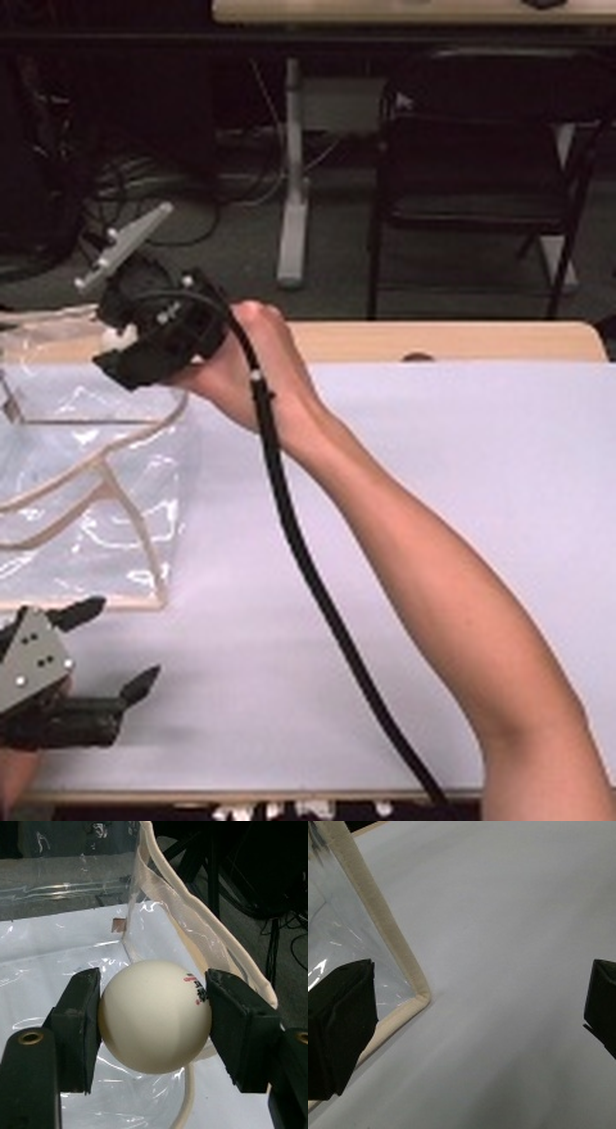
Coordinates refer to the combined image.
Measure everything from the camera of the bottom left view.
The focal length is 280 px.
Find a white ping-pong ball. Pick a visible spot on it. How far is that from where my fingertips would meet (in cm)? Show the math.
Where the fingertips would meet: at (152, 996), depth ≈ 11.2 cm
White ping-pong ball: at (154, 1016), depth ≈ 8.8 cm
Forward = object depth - fingertip depth = 8.8 - 11.2 = -2.4 cm
Right of the fingertips ≈ -0.1 cm
Down from the fingertips ≈ 0.5 cm
Straight-line distance = √(forward² + right² + down²) = √((-2.4)² + (-0.1)² + 0.5²) = 2.5 cm
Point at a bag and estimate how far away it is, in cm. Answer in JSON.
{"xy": [18, 969], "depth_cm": 36.5}
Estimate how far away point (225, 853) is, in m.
1.362
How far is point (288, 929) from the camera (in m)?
1.532
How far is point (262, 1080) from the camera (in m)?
0.079
